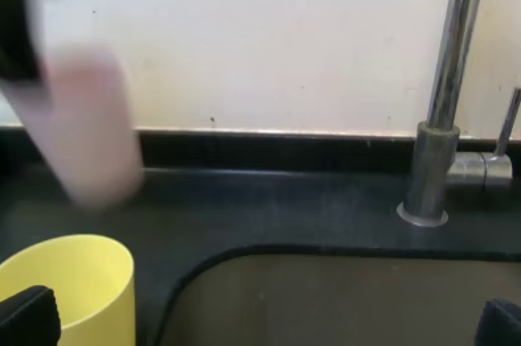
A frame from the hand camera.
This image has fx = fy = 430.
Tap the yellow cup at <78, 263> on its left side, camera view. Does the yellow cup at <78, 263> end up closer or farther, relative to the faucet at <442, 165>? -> Closer
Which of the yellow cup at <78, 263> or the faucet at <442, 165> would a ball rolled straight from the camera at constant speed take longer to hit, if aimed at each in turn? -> The faucet
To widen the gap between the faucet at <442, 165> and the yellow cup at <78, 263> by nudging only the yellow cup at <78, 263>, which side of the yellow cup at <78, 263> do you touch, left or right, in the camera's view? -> Right
